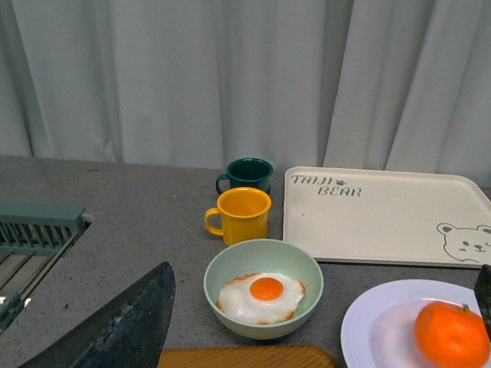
* **sideways move to the orange at column 450, row 335:** right: 148 mm
* **Image vertical correction to aim the fingers at the orange at column 450, row 335:** down
